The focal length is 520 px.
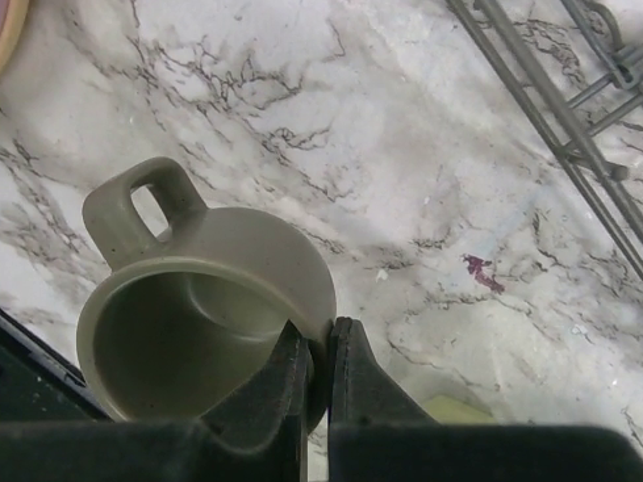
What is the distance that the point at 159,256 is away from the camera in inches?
4.76

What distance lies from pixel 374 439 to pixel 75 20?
30.6 cm

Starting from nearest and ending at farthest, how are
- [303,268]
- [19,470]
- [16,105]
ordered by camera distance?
[19,470] → [303,268] → [16,105]

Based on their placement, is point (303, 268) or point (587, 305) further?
point (587, 305)

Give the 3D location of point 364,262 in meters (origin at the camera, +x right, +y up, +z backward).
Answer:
(0.023, -0.011, -0.267)

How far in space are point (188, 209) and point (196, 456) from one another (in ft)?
0.382

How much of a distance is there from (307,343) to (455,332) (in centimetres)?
15.9

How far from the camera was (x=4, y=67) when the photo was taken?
29.5cm

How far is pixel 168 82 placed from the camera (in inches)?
10.71

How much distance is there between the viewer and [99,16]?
274 mm

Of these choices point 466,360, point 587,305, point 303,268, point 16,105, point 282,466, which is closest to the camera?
point 282,466

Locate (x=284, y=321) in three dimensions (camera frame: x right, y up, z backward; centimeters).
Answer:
(-1.2, -2.6, -16.8)

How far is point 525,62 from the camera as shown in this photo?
22.4cm

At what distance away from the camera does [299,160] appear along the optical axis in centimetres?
26.4

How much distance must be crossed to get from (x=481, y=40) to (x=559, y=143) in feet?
0.191

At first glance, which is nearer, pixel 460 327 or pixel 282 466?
pixel 282 466

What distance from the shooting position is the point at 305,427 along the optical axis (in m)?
0.079

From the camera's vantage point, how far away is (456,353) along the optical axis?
265mm

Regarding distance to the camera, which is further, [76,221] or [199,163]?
[76,221]

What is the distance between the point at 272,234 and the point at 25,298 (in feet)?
0.840

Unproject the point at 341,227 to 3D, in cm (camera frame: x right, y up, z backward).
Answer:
(1.0, 0.7, -26.6)

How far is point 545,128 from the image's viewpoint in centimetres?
23.0
